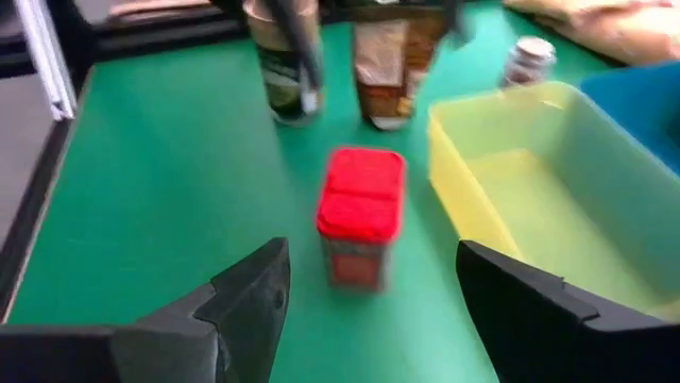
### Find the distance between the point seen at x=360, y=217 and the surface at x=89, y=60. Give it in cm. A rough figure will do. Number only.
48

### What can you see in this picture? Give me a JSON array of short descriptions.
["small container with a red top", "pale yellow-green open bin", "blue object beside the bin", "dark jar or bottle at the back", "brown packet or jar at the back", "small jar with a pale lid", "green tabletop", "two black gripper fingers"]

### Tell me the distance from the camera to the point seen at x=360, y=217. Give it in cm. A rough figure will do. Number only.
18

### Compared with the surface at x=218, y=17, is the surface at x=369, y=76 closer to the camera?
yes

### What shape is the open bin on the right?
It looks like a rectangular box with an open top.

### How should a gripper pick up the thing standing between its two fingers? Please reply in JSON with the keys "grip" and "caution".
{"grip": "close the fingers evenly on its opposite sides and lift it straight up", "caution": "keep it upright and don't squeeze too hard, in case the lid comes loose"}

